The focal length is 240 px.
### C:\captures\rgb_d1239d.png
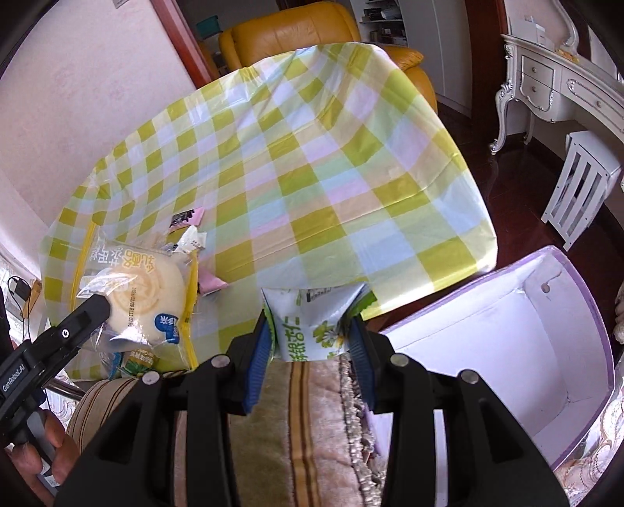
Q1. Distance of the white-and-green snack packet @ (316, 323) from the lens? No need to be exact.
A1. 11cm

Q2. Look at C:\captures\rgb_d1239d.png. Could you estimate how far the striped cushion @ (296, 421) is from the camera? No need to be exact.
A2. 15cm

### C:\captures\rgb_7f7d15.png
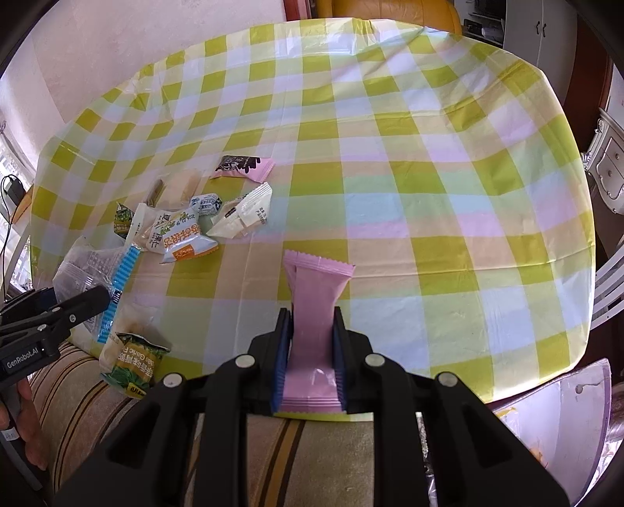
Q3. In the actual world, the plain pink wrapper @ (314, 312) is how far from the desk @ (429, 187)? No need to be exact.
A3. 20cm

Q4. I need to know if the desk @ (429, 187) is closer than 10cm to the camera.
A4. nope

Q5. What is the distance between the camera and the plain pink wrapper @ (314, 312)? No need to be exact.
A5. 11cm

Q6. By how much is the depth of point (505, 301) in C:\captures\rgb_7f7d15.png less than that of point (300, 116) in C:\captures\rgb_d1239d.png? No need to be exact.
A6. 27cm

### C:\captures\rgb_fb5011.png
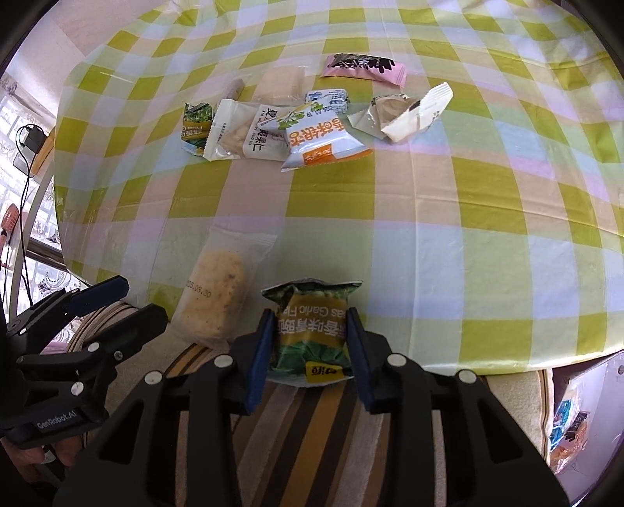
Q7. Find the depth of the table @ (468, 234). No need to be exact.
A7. 13cm

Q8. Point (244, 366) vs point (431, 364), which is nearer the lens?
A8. point (244, 366)

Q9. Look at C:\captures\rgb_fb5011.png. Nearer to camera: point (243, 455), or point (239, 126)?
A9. point (243, 455)

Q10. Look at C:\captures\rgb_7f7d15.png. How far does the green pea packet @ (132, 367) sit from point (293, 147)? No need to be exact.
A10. 31cm

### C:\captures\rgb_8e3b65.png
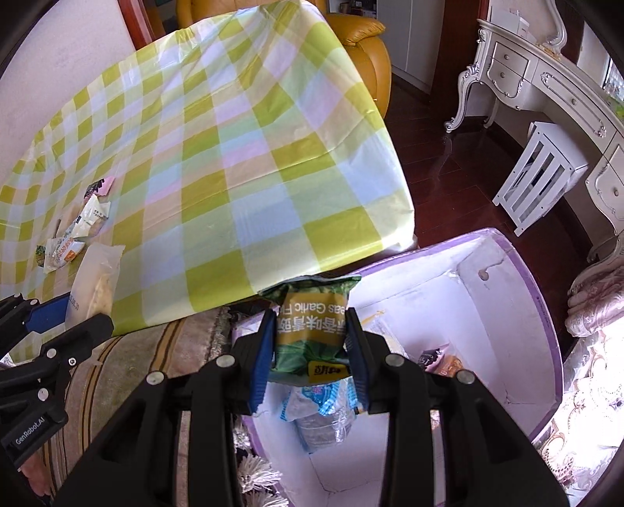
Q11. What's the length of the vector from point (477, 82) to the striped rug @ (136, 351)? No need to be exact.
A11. 154cm

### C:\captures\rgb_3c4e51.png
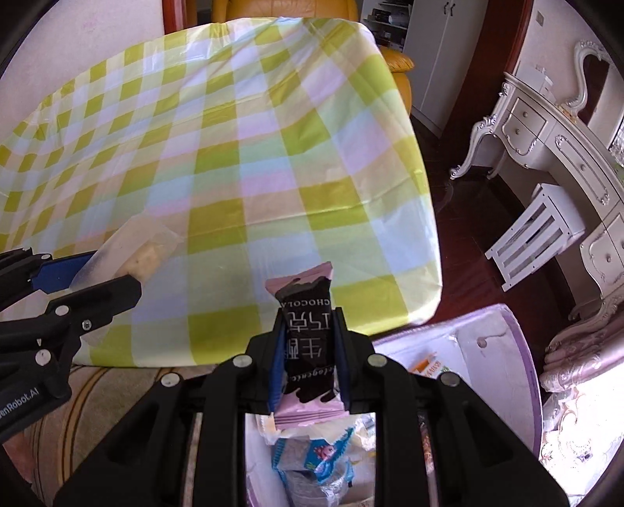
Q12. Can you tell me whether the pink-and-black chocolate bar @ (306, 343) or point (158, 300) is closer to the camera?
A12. the pink-and-black chocolate bar @ (306, 343)

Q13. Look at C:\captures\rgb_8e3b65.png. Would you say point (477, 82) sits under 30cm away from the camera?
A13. nope

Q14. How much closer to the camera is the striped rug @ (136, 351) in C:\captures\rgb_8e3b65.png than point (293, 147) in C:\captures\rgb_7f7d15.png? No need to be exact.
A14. 14cm

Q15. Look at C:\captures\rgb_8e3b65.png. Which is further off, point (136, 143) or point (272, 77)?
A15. point (136, 143)

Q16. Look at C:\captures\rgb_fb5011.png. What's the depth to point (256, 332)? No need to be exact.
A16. 10cm

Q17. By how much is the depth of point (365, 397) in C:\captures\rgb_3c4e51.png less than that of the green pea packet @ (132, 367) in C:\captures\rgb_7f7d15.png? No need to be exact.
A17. 7cm

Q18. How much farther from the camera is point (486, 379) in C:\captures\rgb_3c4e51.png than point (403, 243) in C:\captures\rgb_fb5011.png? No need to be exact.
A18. 11cm

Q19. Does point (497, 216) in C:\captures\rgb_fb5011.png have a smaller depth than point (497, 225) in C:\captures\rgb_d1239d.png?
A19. yep

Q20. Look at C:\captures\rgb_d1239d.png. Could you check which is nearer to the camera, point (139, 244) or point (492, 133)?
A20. point (139, 244)

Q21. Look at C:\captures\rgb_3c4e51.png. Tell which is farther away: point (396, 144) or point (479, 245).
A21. point (479, 245)

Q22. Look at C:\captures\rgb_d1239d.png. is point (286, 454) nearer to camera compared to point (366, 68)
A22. yep

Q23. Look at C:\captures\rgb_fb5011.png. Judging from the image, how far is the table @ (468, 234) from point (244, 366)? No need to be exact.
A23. 14cm

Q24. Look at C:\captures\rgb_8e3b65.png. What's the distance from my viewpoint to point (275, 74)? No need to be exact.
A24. 26cm

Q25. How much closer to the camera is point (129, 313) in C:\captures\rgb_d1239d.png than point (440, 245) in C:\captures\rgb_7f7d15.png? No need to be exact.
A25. 7cm

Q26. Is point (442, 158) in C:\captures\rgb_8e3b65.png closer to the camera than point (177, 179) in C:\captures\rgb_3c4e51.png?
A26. nope

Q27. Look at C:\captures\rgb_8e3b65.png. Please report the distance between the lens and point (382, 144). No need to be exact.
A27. 20cm

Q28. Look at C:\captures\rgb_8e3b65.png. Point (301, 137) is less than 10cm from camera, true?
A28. nope

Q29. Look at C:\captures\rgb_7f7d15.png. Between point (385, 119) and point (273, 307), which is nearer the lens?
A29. point (273, 307)

